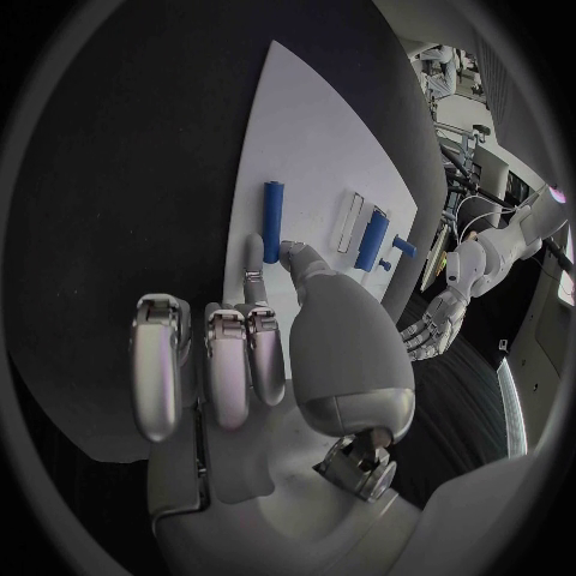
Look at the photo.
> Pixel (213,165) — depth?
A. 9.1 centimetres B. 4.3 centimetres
A. 9.1 centimetres
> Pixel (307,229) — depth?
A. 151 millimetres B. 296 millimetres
A. 151 millimetres
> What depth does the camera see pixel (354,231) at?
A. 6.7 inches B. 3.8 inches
A. 6.7 inches
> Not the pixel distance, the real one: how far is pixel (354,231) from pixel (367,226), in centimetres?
1.9 centimetres
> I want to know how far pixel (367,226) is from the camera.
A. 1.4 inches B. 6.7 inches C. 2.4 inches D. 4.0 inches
B. 6.7 inches
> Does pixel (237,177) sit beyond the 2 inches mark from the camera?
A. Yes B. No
A. Yes
